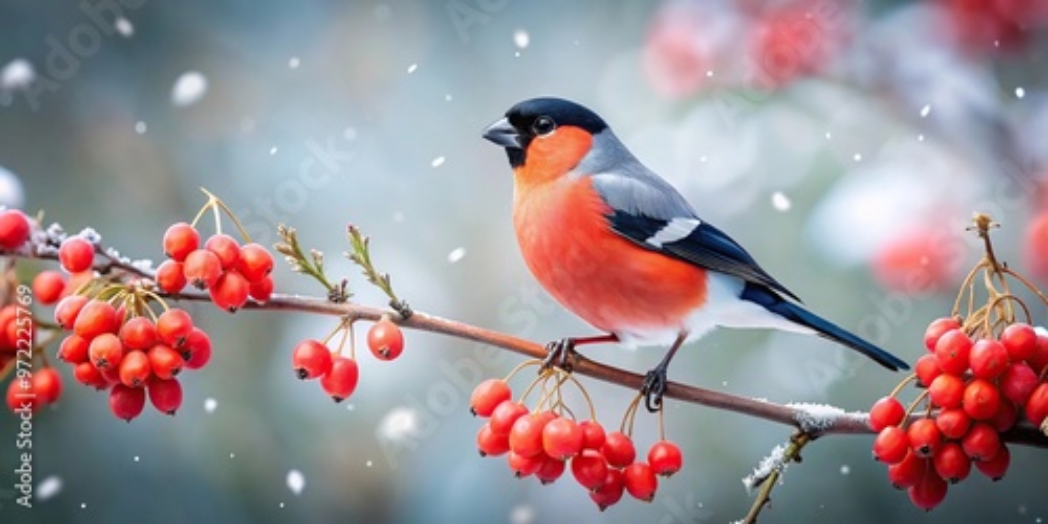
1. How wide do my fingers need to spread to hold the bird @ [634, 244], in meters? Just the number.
0.071
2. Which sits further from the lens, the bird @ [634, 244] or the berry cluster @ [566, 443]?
bird
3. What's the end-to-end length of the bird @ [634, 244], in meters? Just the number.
0.154
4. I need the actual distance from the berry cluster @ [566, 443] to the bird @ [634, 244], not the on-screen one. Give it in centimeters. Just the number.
9.9
